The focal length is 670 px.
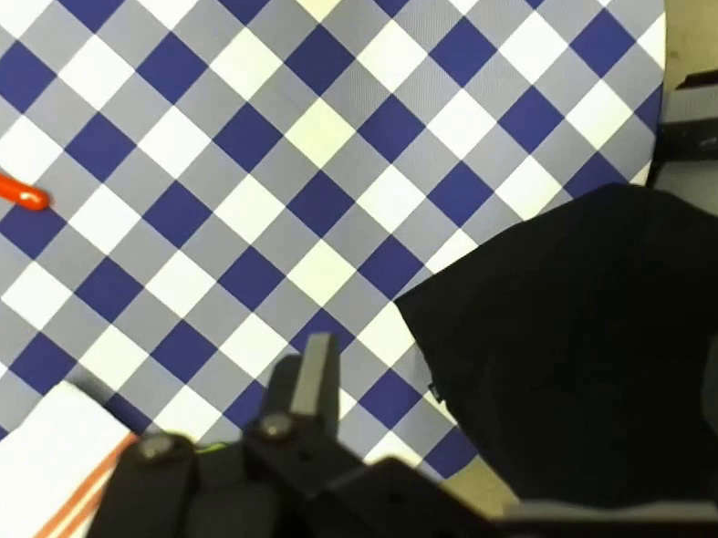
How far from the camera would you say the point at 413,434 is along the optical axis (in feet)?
1.960

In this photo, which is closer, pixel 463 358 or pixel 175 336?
pixel 463 358

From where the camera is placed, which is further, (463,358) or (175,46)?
(175,46)

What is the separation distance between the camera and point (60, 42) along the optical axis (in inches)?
21.62

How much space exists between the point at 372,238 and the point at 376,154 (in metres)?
0.071

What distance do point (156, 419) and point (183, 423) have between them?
0.077ft

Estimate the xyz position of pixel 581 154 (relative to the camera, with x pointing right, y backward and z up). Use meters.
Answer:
(0.192, -0.570, 0.099)

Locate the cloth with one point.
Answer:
[584,337]

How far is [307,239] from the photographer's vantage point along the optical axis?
0.573m

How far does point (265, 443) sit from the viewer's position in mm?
111

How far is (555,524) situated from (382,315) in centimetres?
48.8

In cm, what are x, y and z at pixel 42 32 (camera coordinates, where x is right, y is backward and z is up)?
(-25.0, -54.8, 18.7)

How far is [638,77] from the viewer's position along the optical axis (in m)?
0.563

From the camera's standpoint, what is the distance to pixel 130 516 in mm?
94

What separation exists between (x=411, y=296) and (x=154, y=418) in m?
0.245

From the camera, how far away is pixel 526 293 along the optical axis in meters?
0.464

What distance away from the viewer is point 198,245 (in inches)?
22.49

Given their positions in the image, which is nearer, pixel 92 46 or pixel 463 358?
pixel 463 358
